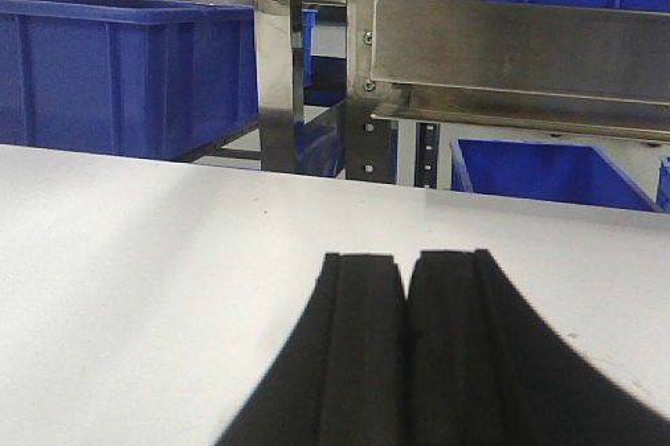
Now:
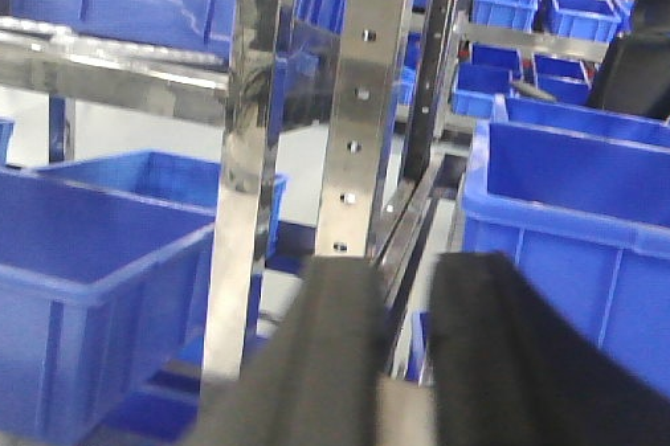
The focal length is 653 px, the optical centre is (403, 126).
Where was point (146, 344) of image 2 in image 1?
[202, 97]
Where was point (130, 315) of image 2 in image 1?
[183, 56]
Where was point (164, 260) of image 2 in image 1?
[208, 11]
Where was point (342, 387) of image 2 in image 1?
on the gripper
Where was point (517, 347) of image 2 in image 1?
on the gripper
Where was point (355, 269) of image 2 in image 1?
on the gripper
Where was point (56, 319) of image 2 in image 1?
[115, 45]
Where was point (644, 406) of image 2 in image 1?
on the gripper
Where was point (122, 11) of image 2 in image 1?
out of view
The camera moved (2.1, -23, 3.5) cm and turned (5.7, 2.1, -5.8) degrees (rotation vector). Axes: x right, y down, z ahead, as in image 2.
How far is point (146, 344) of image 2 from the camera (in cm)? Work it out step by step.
Match in image 1: (202, 97)
Lens distortion: small
With the camera's turn undone = (202, 97) rotated by (-5.7, -2.1, 5.8) degrees = (176, 140)
Parallax in y = 140 - 344 = -204 px
Pixels from centre = 140 - 126 = 14 px
Depth = (focal length * move down - pixels from centre * move ahead) / parallax = (653 * (-23) - 14 * 3.5) / (-204) = (-15019 - 49) / (-204) = -15068 / (-204) = 73.9 cm
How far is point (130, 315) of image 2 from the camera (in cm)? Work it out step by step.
Match in image 1: (183, 56)
Lens distortion: small
With the camera's turn undone = (183, 56) rotated by (-5.7, -2.1, 5.8) degrees = (163, 97)
Parallax in y = 97 - 315 = -218 px
Pixels from centre = 97 - 126 = -29 px
Depth = (focal length * move down - pixels from centre * move ahead) / parallax = (653 * (-23) - (-29) * 3.5) / (-218) = (-15019 - (-101.5)) / (-218) = -14917.5 / (-218) = 68.4 cm
